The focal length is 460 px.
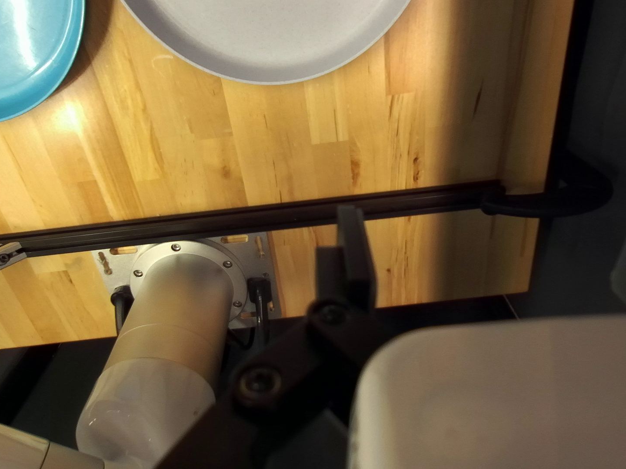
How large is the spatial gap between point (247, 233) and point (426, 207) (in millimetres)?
181

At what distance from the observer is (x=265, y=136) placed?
427 millimetres

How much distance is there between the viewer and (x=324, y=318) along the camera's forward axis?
0.334ft

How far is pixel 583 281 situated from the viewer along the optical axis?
0.57 metres

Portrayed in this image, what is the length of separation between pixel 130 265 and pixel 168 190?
10.1cm

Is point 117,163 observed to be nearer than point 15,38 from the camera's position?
No

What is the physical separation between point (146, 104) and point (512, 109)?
33.0 cm

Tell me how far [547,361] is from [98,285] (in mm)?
520

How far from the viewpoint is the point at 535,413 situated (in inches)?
2.53

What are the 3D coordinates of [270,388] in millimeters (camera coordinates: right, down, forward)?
(-8, 30, 90)

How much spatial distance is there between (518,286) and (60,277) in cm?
51.8

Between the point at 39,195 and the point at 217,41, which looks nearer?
the point at 217,41

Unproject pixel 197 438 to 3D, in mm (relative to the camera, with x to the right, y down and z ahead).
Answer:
(-21, 37, 83)

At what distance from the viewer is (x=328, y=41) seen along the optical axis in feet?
1.25

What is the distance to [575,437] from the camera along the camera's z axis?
6.1 centimetres

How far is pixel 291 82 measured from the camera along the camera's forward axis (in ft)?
1.24

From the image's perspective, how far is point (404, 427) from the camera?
2.54 inches

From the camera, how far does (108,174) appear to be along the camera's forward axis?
0.44m

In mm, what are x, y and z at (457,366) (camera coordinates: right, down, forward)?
(22, 20, 72)

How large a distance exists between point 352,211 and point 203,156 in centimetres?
32.8

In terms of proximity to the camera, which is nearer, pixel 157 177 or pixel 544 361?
pixel 544 361

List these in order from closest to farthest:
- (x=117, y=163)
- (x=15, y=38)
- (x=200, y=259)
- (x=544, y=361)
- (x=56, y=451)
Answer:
(x=544, y=361), (x=56, y=451), (x=15, y=38), (x=117, y=163), (x=200, y=259)

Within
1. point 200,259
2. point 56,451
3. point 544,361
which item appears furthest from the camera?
point 200,259
